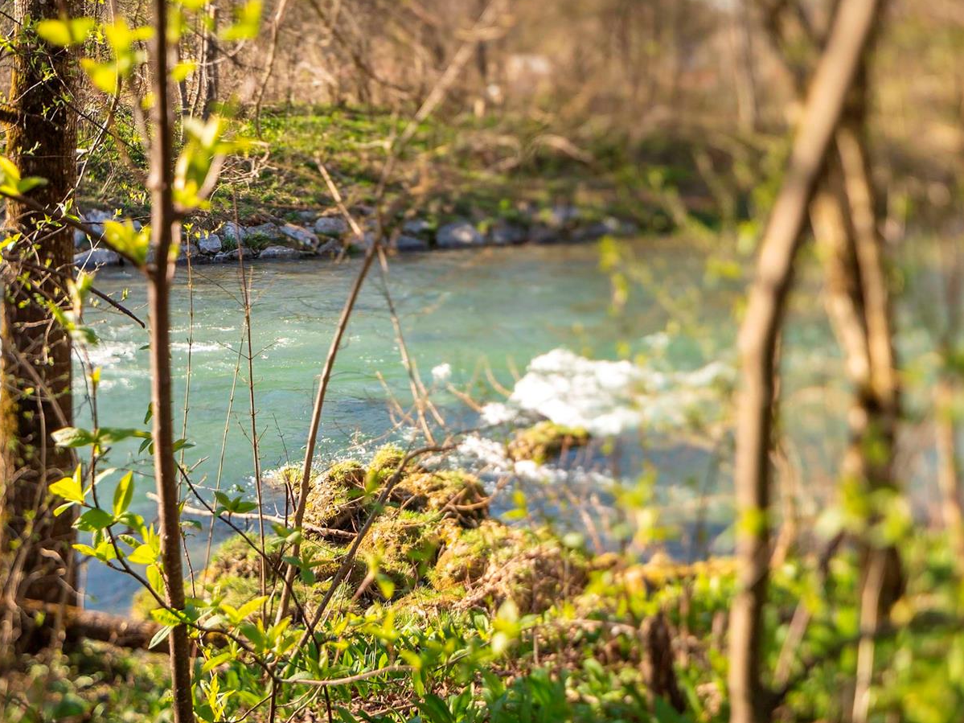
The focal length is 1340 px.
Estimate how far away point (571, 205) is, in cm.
398.0
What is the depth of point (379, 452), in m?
3.638
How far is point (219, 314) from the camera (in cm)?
375.9
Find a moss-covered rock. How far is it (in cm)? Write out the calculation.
Position in the image: (510, 566)
Opposite edges: (437, 564), (584, 571)
Size in the image = sqrt((584 - 437)^2 + (571 - 564)^2) = 147 px
Real size: about 40.7 cm
Distance = focal length * real size / size in the image = 1340 * 40.7 / 147 = 371.0 cm
